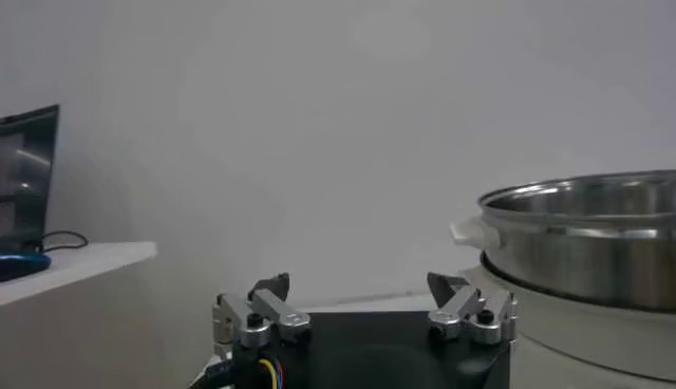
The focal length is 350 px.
the surface at column 624, row 50 camera range: 63.1 centimeters
range to the surface at column 448, row 241: 70.7 centimeters
nearer to lens (the surface at column 81, row 290 / the surface at column 461, row 241): the surface at column 461, row 241
depth at the surface at column 242, row 243: 73.4 centimeters
